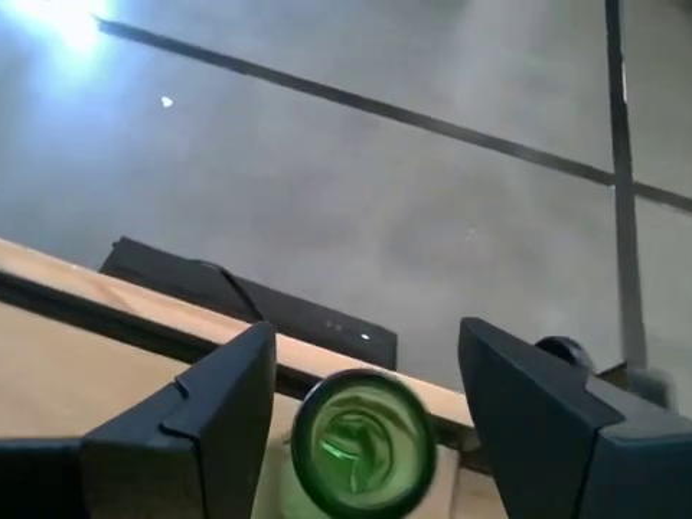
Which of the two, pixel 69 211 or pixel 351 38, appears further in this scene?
pixel 351 38

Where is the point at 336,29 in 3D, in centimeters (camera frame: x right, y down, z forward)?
(-4.1, -96.4, 195.8)

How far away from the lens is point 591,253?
1.554m

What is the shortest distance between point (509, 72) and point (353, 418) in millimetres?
2170

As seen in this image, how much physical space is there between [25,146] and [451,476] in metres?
1.615

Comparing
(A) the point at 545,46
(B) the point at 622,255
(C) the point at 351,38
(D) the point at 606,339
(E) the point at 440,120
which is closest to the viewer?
(D) the point at 606,339

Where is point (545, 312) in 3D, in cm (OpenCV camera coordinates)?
(58.4, 15.4, 140.1)

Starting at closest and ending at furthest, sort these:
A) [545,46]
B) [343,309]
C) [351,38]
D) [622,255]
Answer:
[343,309], [622,255], [351,38], [545,46]

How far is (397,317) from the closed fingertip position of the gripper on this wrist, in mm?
1213

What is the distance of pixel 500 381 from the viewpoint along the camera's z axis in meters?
0.085

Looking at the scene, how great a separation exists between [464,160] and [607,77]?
969 mm

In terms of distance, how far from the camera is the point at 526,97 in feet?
6.337

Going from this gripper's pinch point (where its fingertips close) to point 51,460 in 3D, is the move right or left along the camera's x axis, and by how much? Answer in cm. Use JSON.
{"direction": "left", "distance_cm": 2.8}

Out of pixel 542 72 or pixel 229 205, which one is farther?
pixel 542 72

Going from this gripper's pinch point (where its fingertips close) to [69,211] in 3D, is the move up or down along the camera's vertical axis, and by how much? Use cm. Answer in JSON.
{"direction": "up", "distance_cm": 15.7}

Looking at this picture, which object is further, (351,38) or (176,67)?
(351,38)

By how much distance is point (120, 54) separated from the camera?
166.9cm

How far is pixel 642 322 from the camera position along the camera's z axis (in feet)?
4.740

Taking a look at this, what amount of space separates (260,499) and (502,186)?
62.16 inches

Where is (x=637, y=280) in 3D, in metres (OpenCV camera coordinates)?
(0.928, 0.067, 1.526)

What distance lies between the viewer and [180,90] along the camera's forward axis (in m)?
1.625

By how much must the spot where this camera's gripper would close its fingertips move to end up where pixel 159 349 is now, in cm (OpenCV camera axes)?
(-10.6, 3.0, 13.6)

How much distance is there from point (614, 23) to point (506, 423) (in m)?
2.905

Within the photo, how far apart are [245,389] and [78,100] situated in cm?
177.9

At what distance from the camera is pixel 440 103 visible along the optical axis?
71.81 inches

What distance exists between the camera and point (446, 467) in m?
0.239

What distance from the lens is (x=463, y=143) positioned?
1.720 meters
